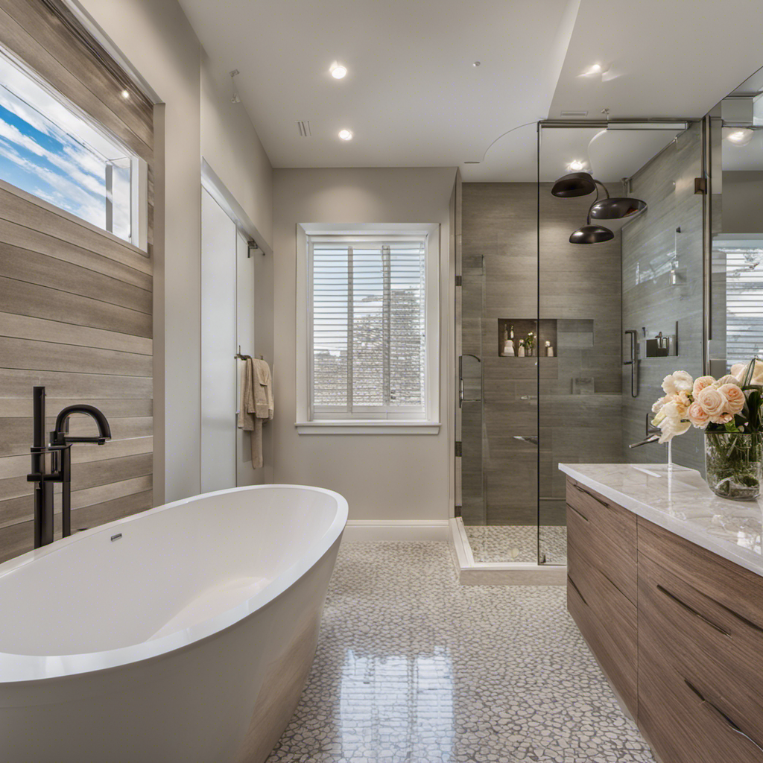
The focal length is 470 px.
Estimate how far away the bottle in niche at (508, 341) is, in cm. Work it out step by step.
Endpoints: (510, 326), (510, 356)
Physical size ~ 21.6 cm
Size in the image = 356 - 326 = 30 px
Distance = focal length * physical size / size in the image = 470 * 21.6 / 30 = 338.4 cm
